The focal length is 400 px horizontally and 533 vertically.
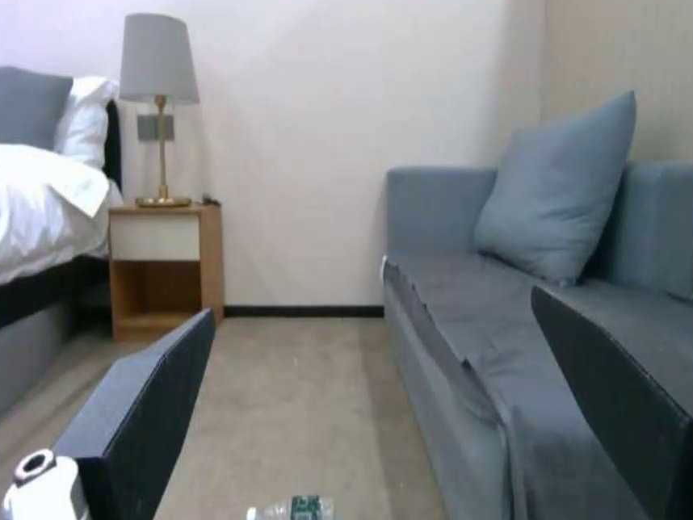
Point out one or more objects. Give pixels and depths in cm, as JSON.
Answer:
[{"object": "green label", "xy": [296, 519], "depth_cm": 76.5}]

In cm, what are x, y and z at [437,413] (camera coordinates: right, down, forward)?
(17.9, 22.7, 78.1)

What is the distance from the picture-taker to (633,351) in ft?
0.29

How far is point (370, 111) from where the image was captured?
1958 millimetres

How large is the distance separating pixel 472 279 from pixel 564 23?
1.16 metres

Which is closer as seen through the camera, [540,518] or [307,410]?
[540,518]

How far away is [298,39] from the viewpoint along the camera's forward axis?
1.90 m

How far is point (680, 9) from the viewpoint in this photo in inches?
47.07

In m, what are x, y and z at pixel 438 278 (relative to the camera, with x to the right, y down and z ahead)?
(0.285, 0.043, 1.242)

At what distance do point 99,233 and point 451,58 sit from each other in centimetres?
166.1

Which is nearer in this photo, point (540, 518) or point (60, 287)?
point (540, 518)

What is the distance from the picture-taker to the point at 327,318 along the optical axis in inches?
80.99

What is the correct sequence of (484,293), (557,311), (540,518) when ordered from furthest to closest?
(484,293), (540,518), (557,311)

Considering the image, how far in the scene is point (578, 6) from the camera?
167.9 cm

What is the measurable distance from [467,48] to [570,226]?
1.01 m

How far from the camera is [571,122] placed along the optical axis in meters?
1.32

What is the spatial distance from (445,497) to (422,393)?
0.19 meters

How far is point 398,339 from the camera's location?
49.44 inches
